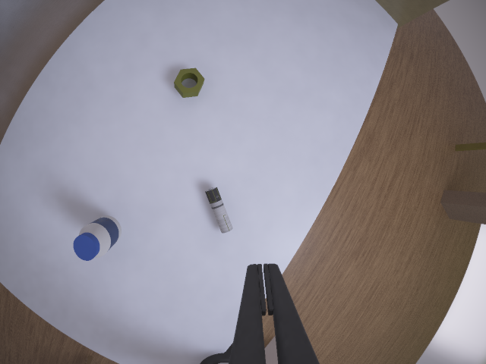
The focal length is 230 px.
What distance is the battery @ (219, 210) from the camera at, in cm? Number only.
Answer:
31
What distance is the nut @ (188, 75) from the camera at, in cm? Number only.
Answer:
30
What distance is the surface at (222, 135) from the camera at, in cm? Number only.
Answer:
33
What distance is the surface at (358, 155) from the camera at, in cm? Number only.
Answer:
152
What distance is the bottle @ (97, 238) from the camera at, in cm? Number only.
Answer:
22
